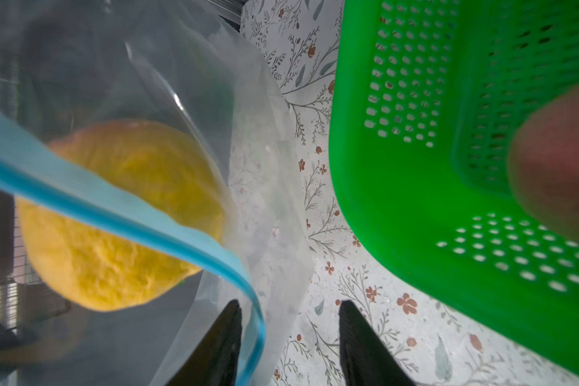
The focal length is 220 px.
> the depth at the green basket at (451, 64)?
about 15.9 cm
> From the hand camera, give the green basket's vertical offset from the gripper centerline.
up: 9.1 cm
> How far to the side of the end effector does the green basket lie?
right: 11.3 cm
